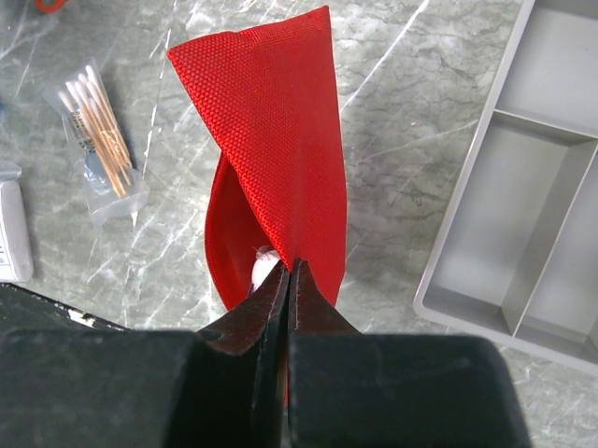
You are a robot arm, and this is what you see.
more distant of the spot at pixel (x=278, y=231) / the spot at pixel (x=524, y=287):
the spot at pixel (x=524, y=287)
lens-to-pouch at (x=276, y=140) distance:
4.8in
depth to the spot at pixel (x=583, y=250):
10.5in
which nearer the spot at pixel (x=308, y=131) vs the spot at pixel (x=184, y=286):
the spot at pixel (x=308, y=131)
the spot at pixel (x=524, y=287) distance from the pouch at (x=276, y=140):
8.9in
distance from camera to the spot at pixel (x=288, y=308):
3.8in
depth reading for the spot at pixel (x=565, y=392):
11.2in
